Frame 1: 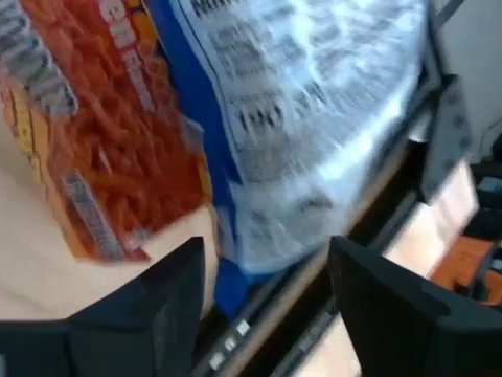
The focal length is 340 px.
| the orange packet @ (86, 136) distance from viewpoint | 8.8 cm |
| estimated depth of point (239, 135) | 8.9 cm |
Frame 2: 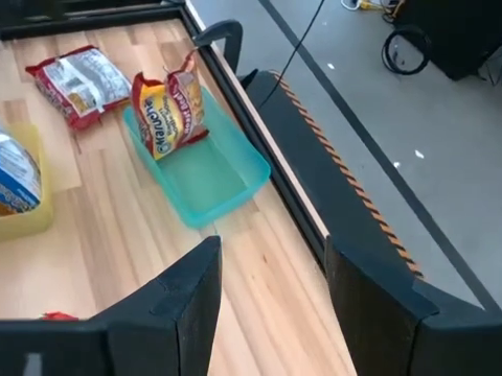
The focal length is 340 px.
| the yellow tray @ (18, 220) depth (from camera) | 36.0 cm |
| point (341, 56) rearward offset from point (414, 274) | 69.2 cm |
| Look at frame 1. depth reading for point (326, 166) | 10.0 cm |
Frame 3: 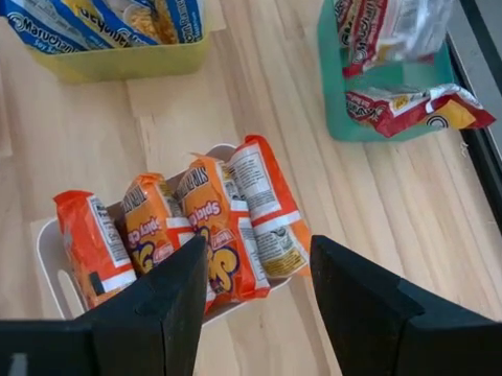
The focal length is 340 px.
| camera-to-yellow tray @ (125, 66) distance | 36.3 cm |
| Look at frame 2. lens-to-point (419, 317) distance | 6.1 cm |
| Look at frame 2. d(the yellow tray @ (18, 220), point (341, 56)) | 207.3 cm |
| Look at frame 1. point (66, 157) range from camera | 8.9 cm |
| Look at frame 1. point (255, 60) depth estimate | 8.0 cm |
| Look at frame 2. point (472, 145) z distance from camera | 190.1 cm |
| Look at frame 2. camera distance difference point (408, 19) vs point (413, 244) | 70.9 cm |
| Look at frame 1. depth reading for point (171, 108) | 9.6 cm |
